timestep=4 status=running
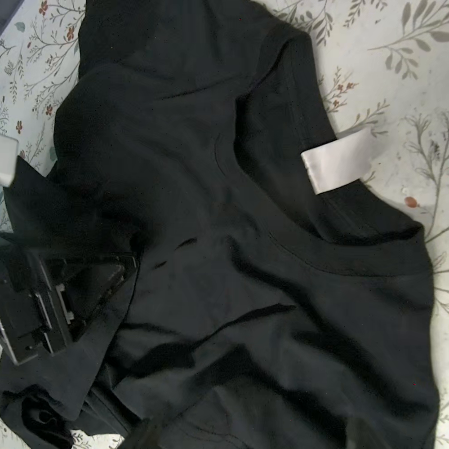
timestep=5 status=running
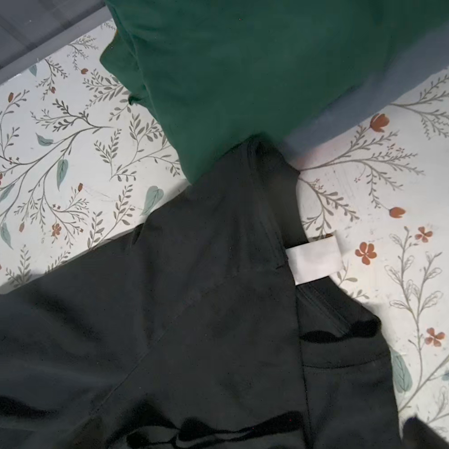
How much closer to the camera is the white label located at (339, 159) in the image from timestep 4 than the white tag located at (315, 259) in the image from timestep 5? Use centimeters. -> 4.9cm
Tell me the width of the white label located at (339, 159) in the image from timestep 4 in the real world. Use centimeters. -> 2.9cm
